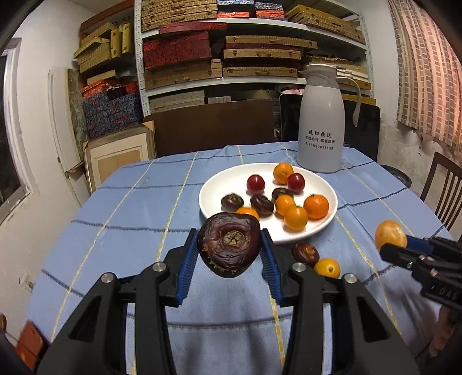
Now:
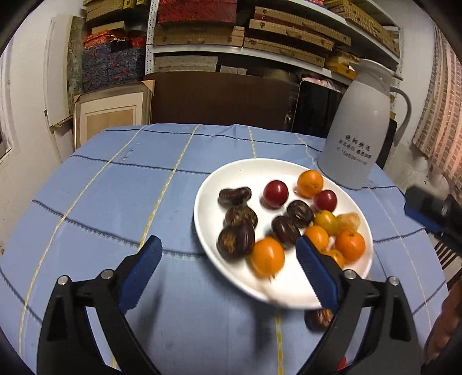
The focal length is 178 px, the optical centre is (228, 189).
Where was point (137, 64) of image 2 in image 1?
[134, 108]
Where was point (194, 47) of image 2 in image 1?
[181, 86]
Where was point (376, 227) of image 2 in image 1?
[353, 195]
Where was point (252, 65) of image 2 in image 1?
[235, 91]
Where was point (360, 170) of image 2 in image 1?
[330, 155]
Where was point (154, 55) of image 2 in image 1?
[149, 98]
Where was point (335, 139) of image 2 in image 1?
[303, 136]
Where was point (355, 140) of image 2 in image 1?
[317, 132]
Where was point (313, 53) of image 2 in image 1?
[285, 67]
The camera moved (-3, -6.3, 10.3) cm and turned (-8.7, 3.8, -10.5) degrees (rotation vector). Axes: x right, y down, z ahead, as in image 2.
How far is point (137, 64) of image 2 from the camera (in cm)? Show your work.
Same point in image 1: (134, 108)
Lens distortion: too large to triangulate
Depth: about 83.1 cm
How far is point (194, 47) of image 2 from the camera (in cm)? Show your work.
Same point in image 1: (181, 86)
Lens distortion: too large to triangulate
Depth: about 76.9 cm
